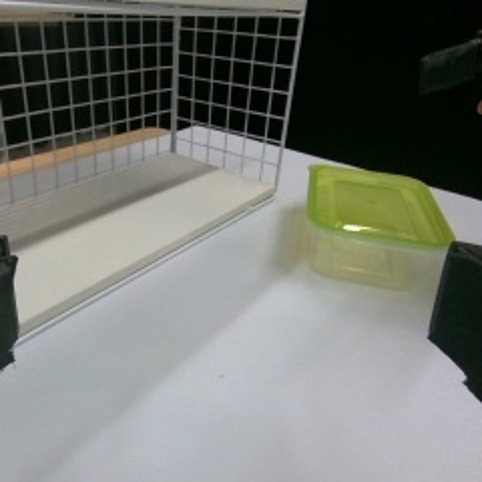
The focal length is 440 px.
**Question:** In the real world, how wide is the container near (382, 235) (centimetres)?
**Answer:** 10.4cm

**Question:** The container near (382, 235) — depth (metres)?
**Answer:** 0.319m

